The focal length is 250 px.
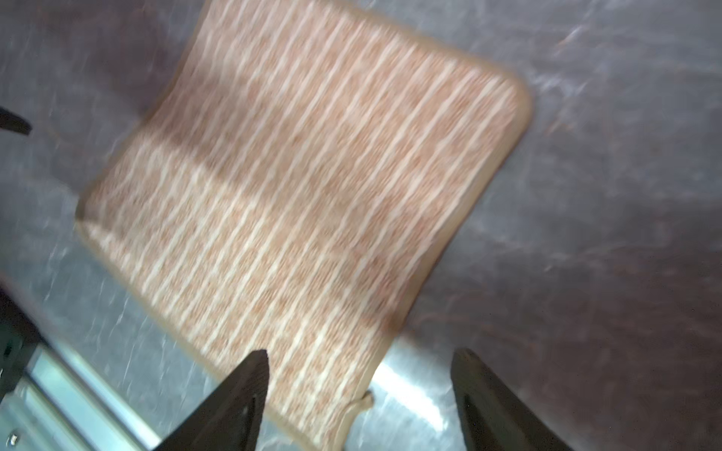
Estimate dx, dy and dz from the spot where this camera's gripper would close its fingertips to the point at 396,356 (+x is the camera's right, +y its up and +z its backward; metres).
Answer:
(0.023, -0.025, -0.057)

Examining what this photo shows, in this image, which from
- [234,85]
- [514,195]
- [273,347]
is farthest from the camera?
[234,85]

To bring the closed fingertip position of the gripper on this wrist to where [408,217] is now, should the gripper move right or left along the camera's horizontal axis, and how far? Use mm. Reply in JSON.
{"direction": "right", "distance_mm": 31}

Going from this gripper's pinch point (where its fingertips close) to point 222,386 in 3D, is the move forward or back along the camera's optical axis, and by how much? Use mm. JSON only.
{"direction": "back", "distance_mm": 21}

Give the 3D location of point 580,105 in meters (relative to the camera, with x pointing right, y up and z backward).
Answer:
(0.128, 0.062, -0.144)

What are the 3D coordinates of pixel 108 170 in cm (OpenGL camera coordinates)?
(-20.3, 4.0, -20.7)

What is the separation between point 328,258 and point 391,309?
0.050m

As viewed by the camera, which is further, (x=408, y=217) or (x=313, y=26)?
(x=313, y=26)

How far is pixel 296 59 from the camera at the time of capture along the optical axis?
0.597ft

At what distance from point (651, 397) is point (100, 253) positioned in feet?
1.201

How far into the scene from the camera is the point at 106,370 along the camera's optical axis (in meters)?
0.192

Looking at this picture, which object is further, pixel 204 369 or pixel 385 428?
pixel 204 369

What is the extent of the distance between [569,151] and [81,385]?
37.2 centimetres

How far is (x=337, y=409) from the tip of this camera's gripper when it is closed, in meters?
0.085

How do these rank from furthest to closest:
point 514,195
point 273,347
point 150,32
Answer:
point 150,32 > point 273,347 > point 514,195

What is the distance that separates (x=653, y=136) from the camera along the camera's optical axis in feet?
0.446

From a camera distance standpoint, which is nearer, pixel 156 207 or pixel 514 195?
pixel 514 195

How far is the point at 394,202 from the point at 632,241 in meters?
0.127

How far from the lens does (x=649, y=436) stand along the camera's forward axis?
12.6 cm

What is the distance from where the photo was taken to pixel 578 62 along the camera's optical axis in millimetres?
146

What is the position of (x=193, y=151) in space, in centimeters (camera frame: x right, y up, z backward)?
(-12.5, 5.0, -19.3)

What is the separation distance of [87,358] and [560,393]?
1.067ft

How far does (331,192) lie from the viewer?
16.9 cm

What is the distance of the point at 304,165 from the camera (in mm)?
174

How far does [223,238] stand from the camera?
18.2cm

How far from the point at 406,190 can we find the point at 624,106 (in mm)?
126

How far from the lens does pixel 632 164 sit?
0.137 metres
